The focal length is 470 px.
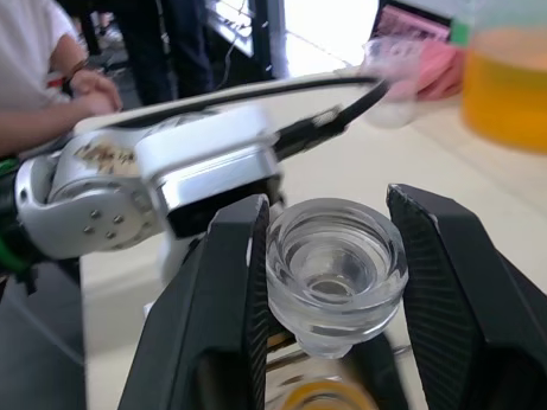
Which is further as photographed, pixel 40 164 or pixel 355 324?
pixel 40 164

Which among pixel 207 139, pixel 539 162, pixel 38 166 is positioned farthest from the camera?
pixel 539 162

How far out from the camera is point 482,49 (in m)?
0.48

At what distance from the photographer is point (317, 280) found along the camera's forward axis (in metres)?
0.10

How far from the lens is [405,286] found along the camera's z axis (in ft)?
0.28

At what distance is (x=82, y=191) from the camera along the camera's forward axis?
0.24m

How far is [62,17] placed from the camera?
38.46 inches

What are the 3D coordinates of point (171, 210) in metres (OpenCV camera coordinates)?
(-0.032, 0.001, 0.146)

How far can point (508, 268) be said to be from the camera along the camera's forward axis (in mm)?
66

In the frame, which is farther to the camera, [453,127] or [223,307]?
[453,127]

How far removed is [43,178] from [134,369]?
0.22 metres

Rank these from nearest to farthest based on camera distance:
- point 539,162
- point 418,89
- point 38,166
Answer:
1. point 38,166
2. point 539,162
3. point 418,89

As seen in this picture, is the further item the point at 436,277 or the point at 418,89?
the point at 418,89

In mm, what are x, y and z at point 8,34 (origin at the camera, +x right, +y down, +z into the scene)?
(-490, -315, 841)

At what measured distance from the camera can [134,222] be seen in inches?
9.79

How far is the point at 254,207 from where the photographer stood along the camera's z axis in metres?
0.09

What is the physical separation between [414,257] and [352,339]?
2.0 centimetres

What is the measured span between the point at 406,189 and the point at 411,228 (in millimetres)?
12

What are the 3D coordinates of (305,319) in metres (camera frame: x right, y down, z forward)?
(0.006, 0.021, 0.088)

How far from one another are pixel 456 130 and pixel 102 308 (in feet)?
1.45

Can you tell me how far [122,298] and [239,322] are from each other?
0.33 meters

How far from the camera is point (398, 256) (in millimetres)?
88

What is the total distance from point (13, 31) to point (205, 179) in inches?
35.15
